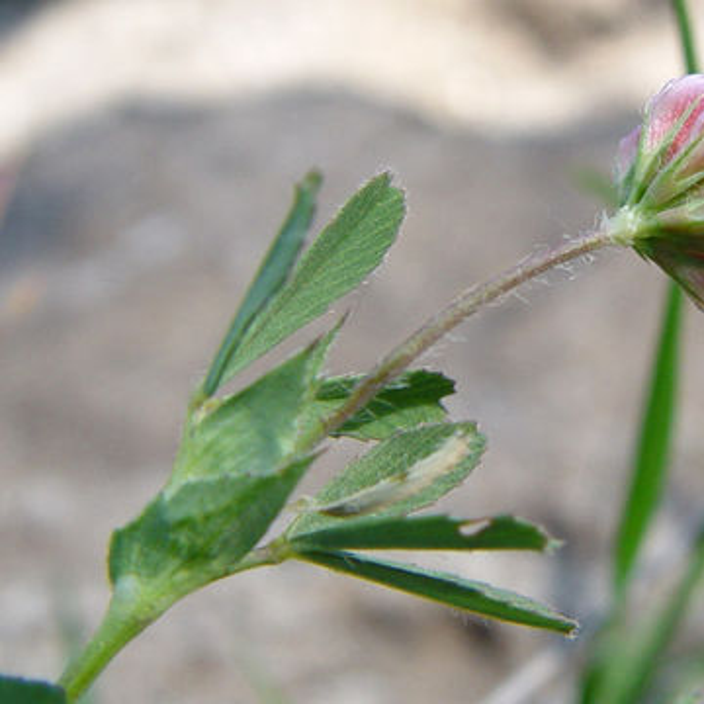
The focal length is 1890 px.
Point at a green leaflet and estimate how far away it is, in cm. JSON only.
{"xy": [446, 589], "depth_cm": 7.8}
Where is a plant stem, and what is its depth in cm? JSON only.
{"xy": [458, 317], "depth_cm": 7.4}
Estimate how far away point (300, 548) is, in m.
0.08
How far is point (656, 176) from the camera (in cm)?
8.0
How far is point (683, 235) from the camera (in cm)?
7.9
